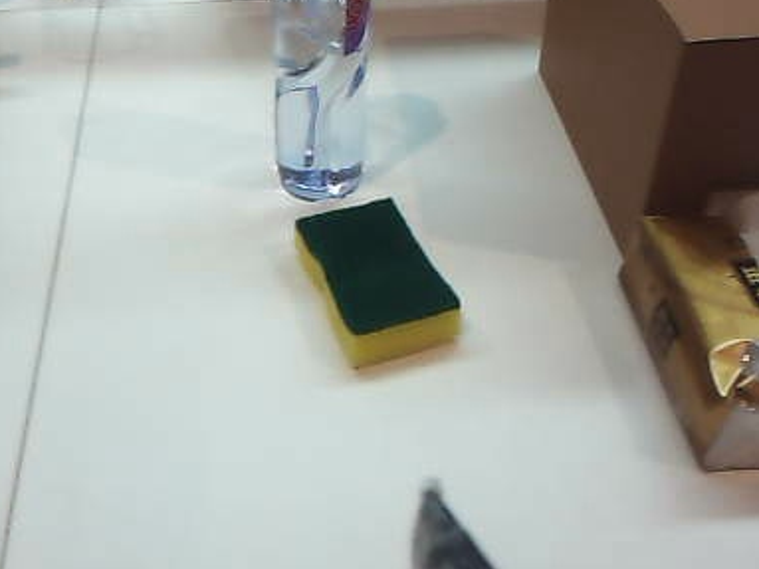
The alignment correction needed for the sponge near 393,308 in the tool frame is 0.071 m to the right and 0.248 m down.
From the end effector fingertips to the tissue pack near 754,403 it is 0.424 m.
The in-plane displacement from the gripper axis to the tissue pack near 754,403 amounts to 0.235 m to the right and 0.234 m down.
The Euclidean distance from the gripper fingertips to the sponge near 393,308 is 0.437 m.
